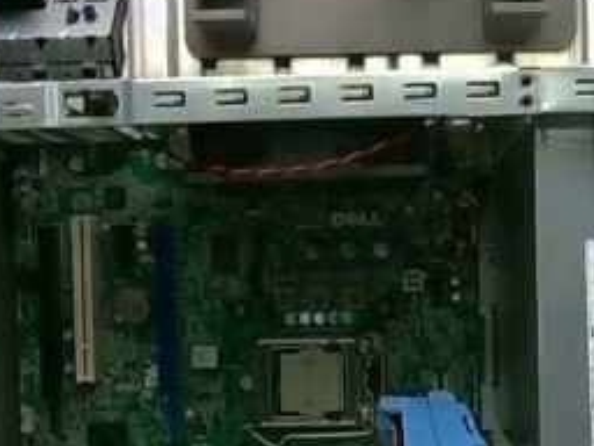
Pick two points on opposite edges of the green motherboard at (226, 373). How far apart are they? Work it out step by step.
Actual size ~ 24.4 cm
Edges: (21, 378), (480, 368)
Size in the image = sqrt((480 - 21)**2 + (378 - 368)**2) = 459 px
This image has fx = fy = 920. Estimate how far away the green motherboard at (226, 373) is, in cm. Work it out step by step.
Distance from the camera = focal length * actual size / size in the image = 920 * 24.4 / 459 = 48.9 cm
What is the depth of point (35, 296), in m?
0.49
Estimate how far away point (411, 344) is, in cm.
48.2
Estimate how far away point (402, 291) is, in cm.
48.1
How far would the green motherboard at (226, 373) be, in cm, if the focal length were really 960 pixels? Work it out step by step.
Distance from the camera = focal length * actual size / size in the image = 960 * 24.4 / 459 = 51.0 cm
